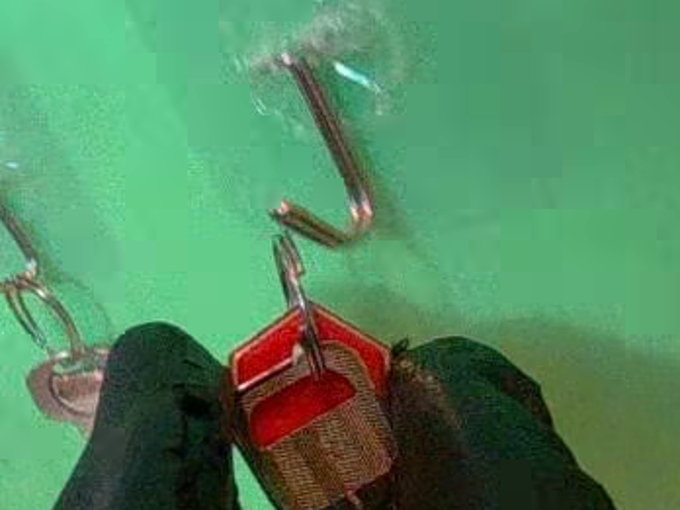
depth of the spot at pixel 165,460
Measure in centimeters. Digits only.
7.2
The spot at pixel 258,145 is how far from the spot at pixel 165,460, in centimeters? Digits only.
7.1
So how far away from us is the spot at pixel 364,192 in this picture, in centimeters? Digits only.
12.4
